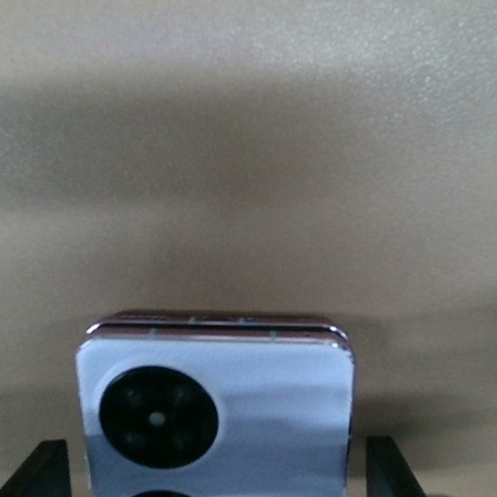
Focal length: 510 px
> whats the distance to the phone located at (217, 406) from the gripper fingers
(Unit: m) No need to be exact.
around 0.03 metres
